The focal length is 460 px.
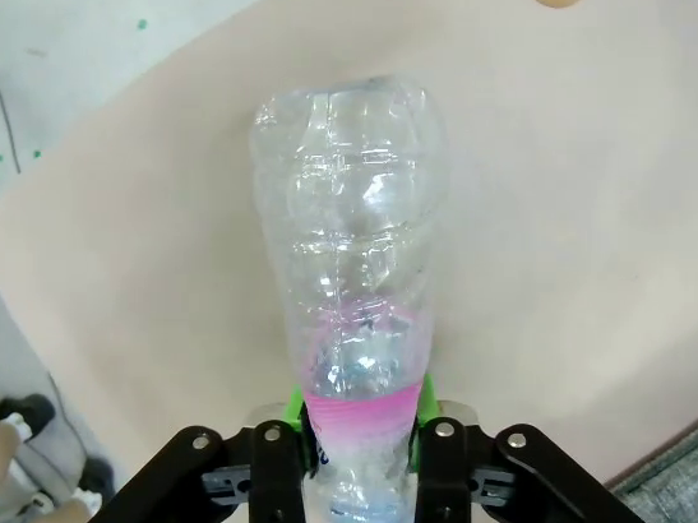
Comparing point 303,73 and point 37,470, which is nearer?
point 303,73

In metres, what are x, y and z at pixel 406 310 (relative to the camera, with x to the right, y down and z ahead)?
(0.014, 0.012, 0.111)

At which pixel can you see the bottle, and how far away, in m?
[351,264], 0.106 m

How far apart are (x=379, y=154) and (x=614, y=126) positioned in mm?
116

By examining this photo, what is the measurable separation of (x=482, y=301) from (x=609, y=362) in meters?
0.073

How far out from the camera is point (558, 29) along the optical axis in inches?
5.76

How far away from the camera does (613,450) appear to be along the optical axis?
197 mm

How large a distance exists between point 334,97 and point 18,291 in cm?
16.7

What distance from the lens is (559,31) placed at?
5.76 inches

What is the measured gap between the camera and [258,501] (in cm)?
8.4

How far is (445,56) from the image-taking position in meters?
0.149

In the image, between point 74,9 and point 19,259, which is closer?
point 19,259

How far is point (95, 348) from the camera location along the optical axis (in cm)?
17.5

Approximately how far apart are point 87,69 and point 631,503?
1.224m

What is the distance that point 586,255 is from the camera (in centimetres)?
17.0

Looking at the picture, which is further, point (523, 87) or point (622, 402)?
point (622, 402)

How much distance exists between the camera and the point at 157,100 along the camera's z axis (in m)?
0.150

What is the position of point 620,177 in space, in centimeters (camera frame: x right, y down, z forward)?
(10.9, -3.3, 16.2)
